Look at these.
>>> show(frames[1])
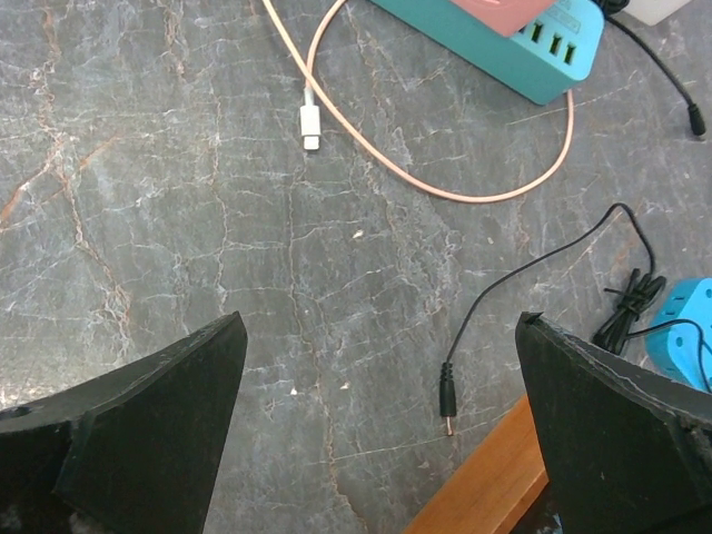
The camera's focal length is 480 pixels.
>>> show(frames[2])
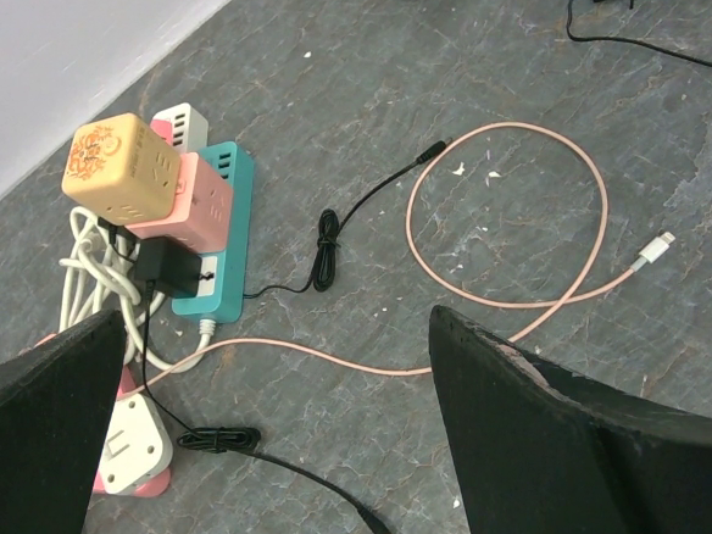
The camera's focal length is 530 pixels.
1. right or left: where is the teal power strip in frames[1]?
Right
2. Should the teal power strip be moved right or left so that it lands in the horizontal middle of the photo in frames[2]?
Right
